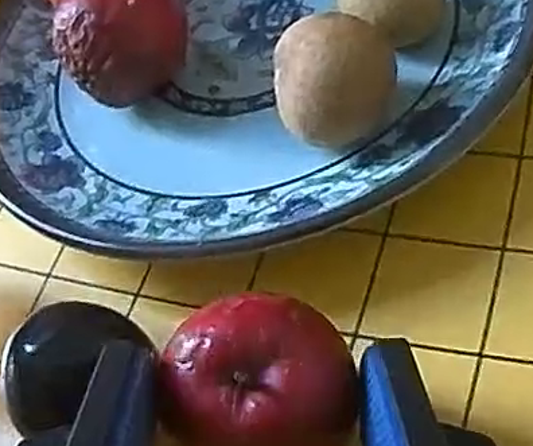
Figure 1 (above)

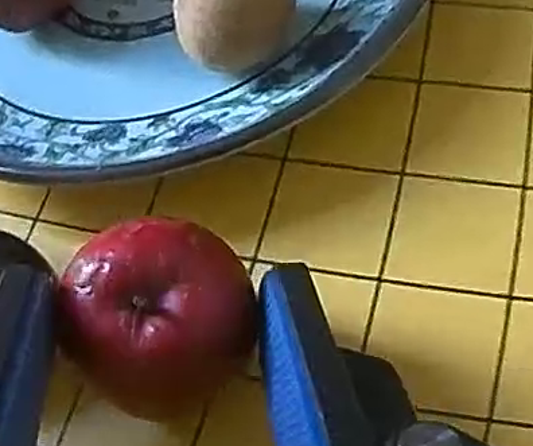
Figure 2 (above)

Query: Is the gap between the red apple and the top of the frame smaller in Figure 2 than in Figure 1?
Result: yes
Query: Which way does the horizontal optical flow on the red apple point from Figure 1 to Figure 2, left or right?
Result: left
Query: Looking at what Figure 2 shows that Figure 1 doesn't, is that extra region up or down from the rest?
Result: down
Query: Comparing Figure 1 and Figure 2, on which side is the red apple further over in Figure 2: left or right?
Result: left
